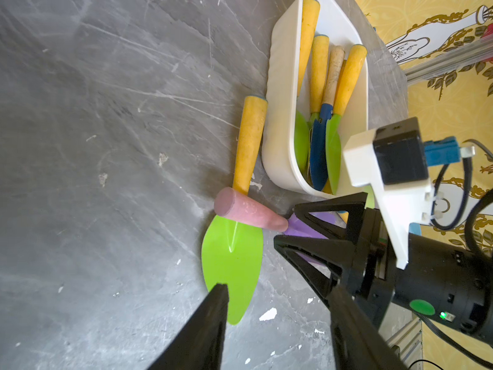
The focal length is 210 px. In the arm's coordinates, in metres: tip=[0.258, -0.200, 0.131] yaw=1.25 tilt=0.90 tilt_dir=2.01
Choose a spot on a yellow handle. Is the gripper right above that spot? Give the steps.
Yellow handle: pixel (358, 51)
Where the gripper would land: (180, 250)
Gap right in the image ~ 0.215 m
Gap up in the image ~ 0.242 m
Image right, in the arm's axes = (cos(yaw), sin(yaw)) = (cos(1.25), sin(1.25)) = (0.315, 0.949)
Image up, in the arm's axes = (-sin(yaw), cos(yaw)) = (-0.949, 0.315)
Move = gap right * image right + gap up * image up = 0.215 * (0.315, 0.949) + 0.242 * (-0.949, 0.315) = (-0.162, 0.280) m
New position = tip + move = (0.258, -0.200) + (-0.162, 0.280) = (0.096, 0.080) m
Length of the move = sqrt((-0.162)**2 + 0.280**2) = 0.323 m
Lined up (within 0.02 m)? 0.323 >= 0.02, so no
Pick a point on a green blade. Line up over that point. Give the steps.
Green blade: pixel (233, 240)
Where the gripper would land: (180, 250)
Gap right in the image ~ 0.053 m
Gap up in the image ~ 0.002 m
Image right, in the arm's axes = (cos(yaw), sin(yaw)) = (cos(1.25), sin(1.25)) = (0.315, 0.949)
Image up, in the arm's axes = (-sin(yaw), cos(yaw)) = (-0.949, 0.315)
Move = gap right * image right + gap up * image up = 0.053 * (0.315, 0.949) + 0.002 * (-0.949, 0.315) = (0.015, 0.051) m
New position = tip + move = (0.258, -0.200) + (0.015, 0.051) = (0.273, -0.149) m
Length of the move = sqrt(0.015**2 + 0.051**2) = 0.053 m
Lined up to begin with (within 0.02 m)? 0.053 >= 0.02, so no
